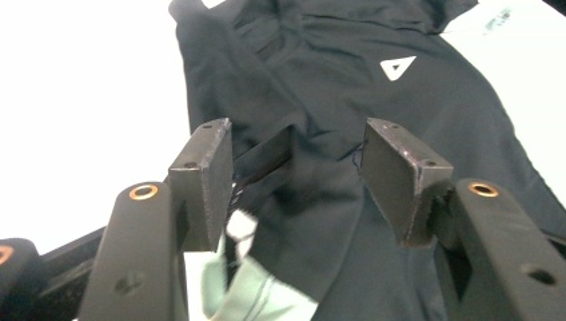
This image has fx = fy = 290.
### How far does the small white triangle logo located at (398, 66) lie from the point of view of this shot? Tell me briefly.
The depth is 0.255 m.

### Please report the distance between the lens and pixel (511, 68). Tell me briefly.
0.285 m, roughly.

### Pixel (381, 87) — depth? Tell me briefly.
Somewhere near 0.240 m.

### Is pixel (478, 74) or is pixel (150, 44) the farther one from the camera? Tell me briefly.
Pixel (478, 74) is farther.

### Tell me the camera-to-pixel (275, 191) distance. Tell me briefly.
Somewhere near 0.188 m.

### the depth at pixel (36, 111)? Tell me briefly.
0.178 m, roughly.

